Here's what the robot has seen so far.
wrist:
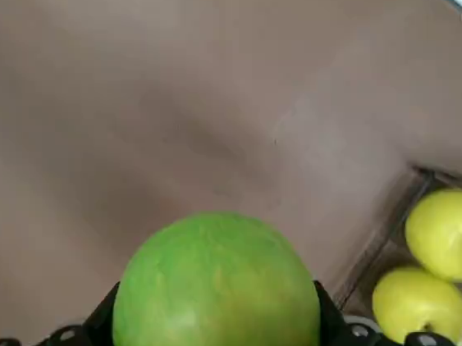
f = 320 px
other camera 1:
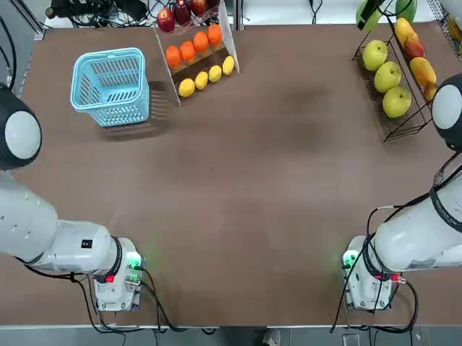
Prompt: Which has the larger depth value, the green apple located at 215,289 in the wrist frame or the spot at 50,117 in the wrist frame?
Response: the spot at 50,117 in the wrist frame

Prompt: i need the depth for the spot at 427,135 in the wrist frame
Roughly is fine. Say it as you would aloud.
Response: eighteen inches

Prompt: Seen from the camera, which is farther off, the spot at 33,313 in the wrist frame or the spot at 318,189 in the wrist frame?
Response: the spot at 33,313 in the wrist frame

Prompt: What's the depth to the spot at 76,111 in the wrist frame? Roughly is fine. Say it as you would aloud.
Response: twenty-one inches

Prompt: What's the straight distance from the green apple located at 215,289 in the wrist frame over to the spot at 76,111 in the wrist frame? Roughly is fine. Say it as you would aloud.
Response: twenty inches

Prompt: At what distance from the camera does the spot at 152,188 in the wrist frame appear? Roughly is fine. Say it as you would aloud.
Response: twenty-one inches

